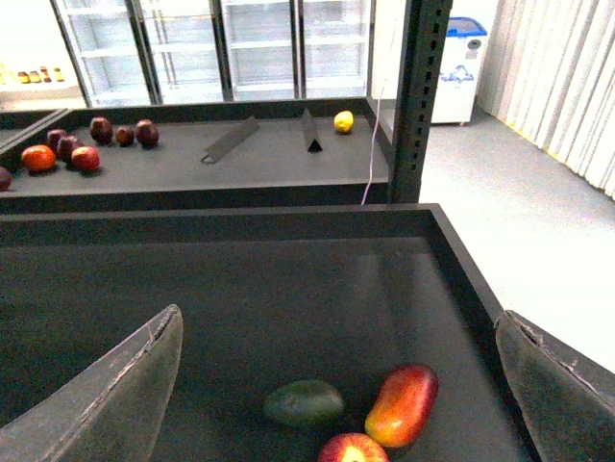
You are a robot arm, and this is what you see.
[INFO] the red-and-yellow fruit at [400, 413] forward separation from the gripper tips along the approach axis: 0.21 m.
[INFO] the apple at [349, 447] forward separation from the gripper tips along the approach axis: 0.16 m.
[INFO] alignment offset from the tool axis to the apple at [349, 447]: Right 0.04 m and down 0.33 m.
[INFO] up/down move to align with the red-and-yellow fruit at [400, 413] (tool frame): Down 0.34 m.
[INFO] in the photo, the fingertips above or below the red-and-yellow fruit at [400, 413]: Above.
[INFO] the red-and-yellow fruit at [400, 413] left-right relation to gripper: Right.
